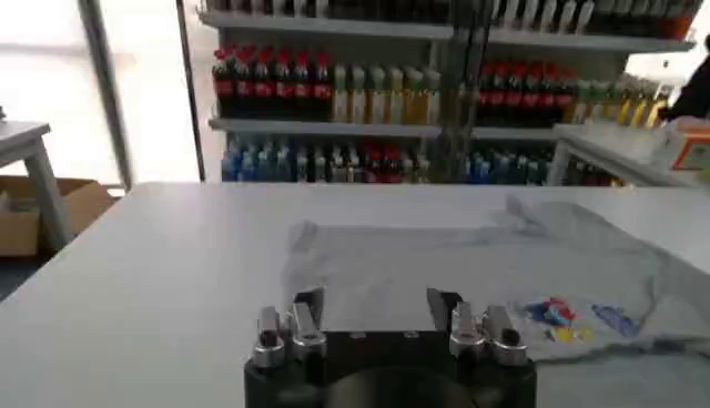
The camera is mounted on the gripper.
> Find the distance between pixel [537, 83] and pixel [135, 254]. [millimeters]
1504 millimeters
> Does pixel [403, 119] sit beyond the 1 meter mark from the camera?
yes
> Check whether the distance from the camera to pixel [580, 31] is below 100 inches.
yes
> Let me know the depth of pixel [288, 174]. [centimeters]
About 148.8 centimeters.
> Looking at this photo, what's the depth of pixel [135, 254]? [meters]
Estimated at 0.471 meters.
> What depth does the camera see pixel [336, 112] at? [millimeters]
About 1408 millimeters from the camera.
